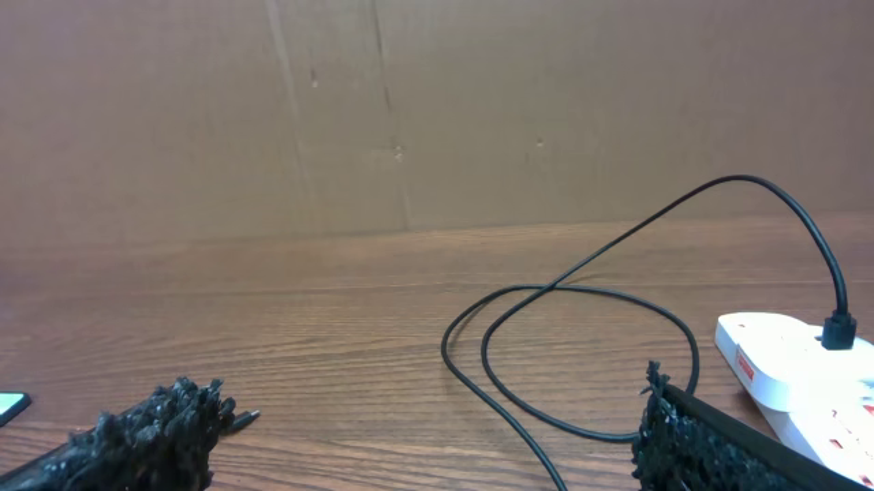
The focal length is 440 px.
L/R of the connector w.r.t. gripper	right
fingertip approach offset of the connector (cm)	14
